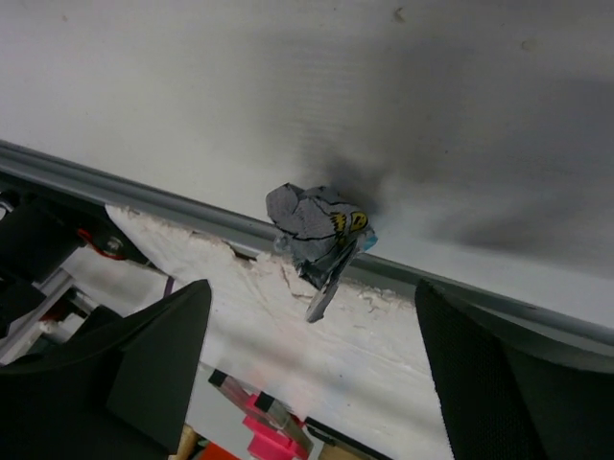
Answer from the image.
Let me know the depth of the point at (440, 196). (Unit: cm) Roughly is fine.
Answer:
Approximately 14 centimeters.
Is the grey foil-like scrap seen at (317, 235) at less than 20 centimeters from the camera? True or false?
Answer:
True.
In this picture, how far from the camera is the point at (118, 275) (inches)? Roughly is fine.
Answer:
Approximately 19 inches.
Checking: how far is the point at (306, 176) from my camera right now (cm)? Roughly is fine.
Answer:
Approximately 16 centimeters.
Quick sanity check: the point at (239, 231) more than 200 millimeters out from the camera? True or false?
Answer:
True.
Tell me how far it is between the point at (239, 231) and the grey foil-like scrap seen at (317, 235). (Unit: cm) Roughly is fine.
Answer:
Approximately 11 centimeters.
